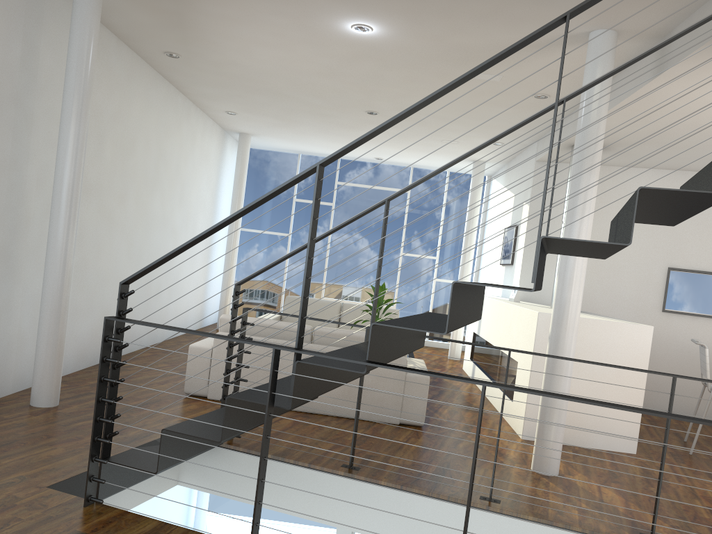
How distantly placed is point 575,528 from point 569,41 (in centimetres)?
257

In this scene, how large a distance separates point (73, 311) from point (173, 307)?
6.91ft

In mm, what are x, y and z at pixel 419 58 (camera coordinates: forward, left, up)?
(4054, -418, 1480)

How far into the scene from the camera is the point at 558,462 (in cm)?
335

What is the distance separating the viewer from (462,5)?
3185 millimetres

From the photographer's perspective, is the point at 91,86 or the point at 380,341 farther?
the point at 91,86

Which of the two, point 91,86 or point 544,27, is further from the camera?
point 91,86

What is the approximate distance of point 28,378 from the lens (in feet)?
12.4

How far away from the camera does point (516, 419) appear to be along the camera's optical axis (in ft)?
13.9

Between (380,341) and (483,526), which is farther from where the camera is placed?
(483,526)

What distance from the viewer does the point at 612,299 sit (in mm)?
5720

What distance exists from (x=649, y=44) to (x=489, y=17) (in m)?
0.91

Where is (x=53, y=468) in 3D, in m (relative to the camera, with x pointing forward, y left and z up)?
(2.59, 1.27, -0.78)

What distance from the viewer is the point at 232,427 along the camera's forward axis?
2.23 m

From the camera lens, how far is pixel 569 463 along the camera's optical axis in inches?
143

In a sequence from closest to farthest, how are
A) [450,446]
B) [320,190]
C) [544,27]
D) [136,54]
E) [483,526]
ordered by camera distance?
[544,27], [320,190], [483,526], [450,446], [136,54]

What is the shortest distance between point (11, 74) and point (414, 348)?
2568mm

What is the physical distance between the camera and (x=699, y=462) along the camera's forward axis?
4.01 meters

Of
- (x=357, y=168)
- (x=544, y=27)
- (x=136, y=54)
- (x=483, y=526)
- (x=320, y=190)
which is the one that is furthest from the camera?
(x=357, y=168)

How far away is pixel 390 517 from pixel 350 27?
2.75 meters

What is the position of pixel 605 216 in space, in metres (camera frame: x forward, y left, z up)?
(5.74, -2.33, 0.62)

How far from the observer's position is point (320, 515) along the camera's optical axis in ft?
9.94

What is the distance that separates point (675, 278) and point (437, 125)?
8.55ft
